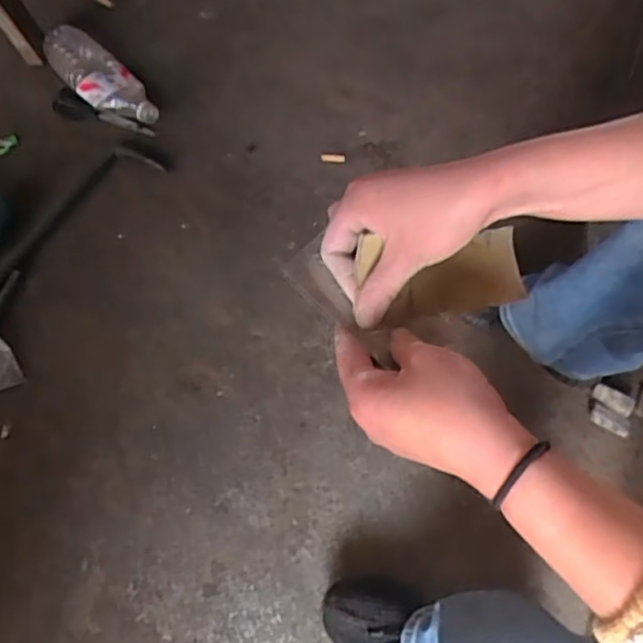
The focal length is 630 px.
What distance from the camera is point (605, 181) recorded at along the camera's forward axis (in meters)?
0.37

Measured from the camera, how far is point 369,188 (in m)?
0.39

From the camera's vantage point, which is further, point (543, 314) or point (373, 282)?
point (543, 314)

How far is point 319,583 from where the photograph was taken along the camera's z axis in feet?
2.49

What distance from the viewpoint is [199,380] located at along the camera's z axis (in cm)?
82.7

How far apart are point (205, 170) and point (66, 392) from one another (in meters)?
0.37

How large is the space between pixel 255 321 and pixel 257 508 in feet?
0.81

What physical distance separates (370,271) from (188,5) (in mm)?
862

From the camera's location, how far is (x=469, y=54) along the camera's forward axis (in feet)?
3.65

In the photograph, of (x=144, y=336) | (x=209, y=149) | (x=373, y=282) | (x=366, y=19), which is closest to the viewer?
(x=373, y=282)

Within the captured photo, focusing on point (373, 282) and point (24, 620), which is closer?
point (373, 282)

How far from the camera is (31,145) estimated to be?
887mm

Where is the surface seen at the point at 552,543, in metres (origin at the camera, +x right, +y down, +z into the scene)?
(0.109, 0.105, 0.300)

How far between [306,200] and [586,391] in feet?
1.56

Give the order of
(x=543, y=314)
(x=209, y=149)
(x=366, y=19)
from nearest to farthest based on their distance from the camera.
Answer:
(x=543, y=314), (x=209, y=149), (x=366, y=19)

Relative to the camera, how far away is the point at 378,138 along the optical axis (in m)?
0.95

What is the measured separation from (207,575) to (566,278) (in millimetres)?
533

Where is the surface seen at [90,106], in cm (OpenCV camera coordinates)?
(-33.7, -31.5, 90.5)

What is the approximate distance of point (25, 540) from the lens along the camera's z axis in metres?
0.74

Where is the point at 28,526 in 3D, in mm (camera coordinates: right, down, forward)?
(-345, 241, 748)

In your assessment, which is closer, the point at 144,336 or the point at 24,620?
the point at 24,620

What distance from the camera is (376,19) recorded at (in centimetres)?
112.8

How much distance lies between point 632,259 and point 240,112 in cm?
61.1
